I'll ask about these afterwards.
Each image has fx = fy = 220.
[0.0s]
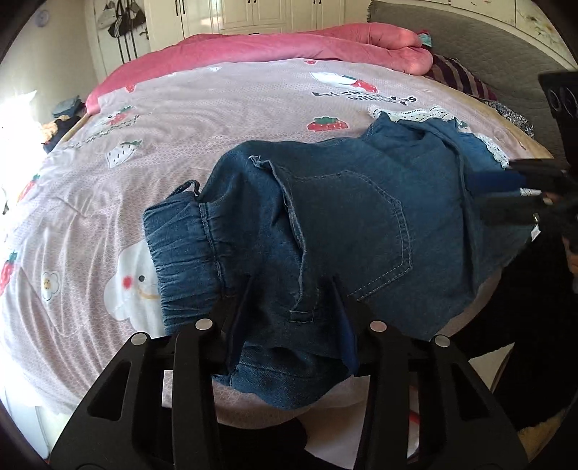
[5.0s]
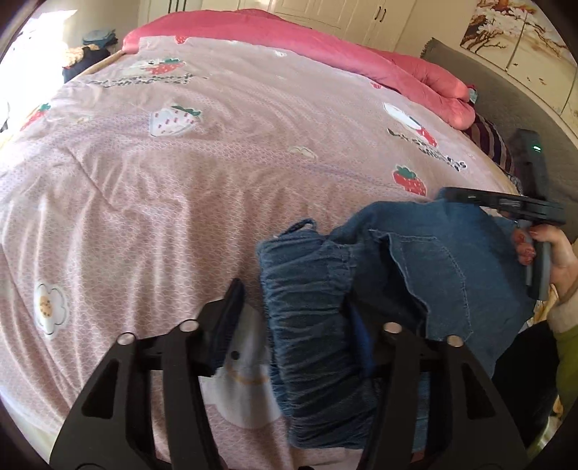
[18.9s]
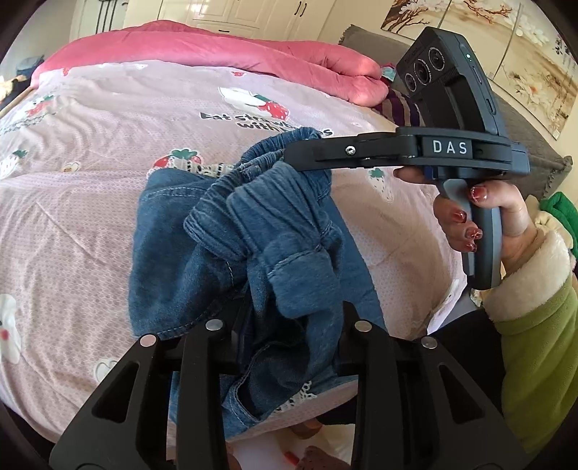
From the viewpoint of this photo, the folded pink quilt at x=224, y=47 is 49.7 cm away.
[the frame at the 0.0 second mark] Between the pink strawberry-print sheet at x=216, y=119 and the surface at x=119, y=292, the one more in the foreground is the surface at x=119, y=292.
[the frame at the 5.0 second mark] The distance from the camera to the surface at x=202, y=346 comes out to 6.8 cm.
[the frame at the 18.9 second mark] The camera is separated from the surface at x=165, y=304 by 9.9 cm.
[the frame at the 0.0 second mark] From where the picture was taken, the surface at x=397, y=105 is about 35.7 cm away.
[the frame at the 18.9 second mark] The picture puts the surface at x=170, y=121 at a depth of 27.3 cm.
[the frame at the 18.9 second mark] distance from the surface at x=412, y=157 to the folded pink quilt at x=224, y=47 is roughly 72.4 cm
